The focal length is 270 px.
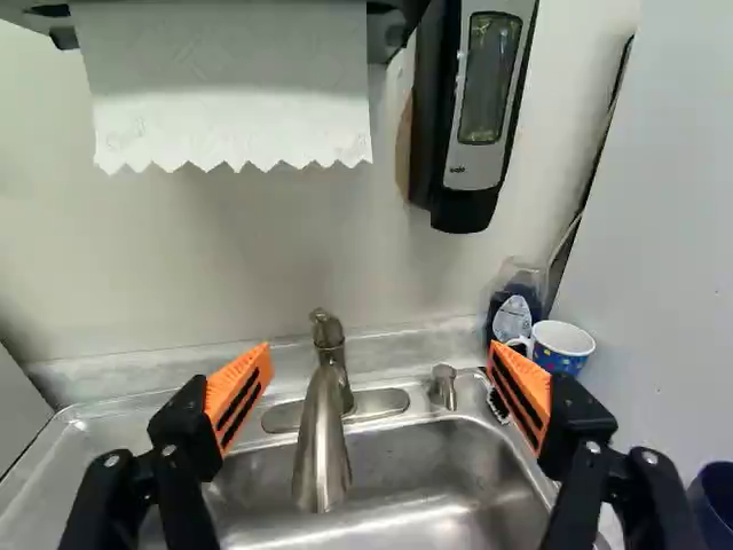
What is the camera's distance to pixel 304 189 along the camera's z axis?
41.2cm

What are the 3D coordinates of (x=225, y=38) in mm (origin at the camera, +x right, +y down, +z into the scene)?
(-102, -166, 178)

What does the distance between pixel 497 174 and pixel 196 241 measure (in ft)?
1.466

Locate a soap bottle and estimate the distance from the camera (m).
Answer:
(514, 309), 0.488 m

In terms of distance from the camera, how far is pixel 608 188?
0.396 metres

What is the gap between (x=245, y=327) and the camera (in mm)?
504

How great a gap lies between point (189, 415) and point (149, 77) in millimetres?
222

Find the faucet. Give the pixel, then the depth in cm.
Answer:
[322, 454], 23.9 cm

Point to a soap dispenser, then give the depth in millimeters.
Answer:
[478,108], 315 millimeters

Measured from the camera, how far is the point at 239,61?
0.184m

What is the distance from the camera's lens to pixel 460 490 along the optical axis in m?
0.515

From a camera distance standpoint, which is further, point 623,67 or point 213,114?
point 623,67

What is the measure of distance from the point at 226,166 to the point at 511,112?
1.241ft

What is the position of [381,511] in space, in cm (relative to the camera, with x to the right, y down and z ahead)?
(0.9, 42.2, 50.6)

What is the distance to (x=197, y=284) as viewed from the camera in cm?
45.1

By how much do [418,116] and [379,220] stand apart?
158 millimetres

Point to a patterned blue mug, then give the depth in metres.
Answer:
(561, 346), 0.429 metres

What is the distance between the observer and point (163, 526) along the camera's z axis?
80mm

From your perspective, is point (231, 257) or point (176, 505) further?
point (231, 257)

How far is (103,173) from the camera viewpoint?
35.5 centimetres

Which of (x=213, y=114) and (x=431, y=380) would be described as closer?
(x=213, y=114)
